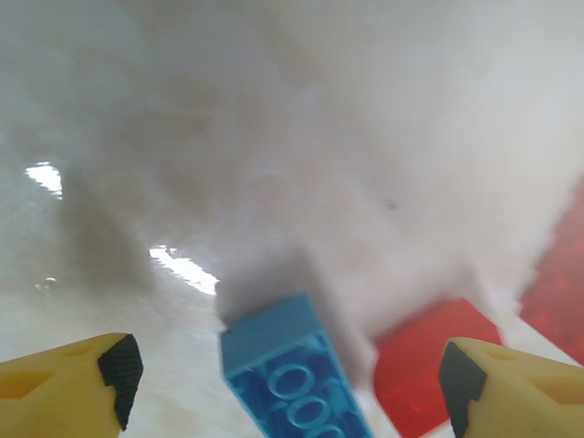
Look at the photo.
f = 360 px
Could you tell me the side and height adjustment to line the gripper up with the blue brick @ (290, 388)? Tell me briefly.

Adjust 0 in to the right and 1 in down.

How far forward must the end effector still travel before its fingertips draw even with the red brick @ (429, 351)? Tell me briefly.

That'd be 1 in.

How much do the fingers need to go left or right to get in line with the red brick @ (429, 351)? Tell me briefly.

Should be 2 in to the right.

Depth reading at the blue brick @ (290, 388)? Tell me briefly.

It's roughly 4 in from the lens.

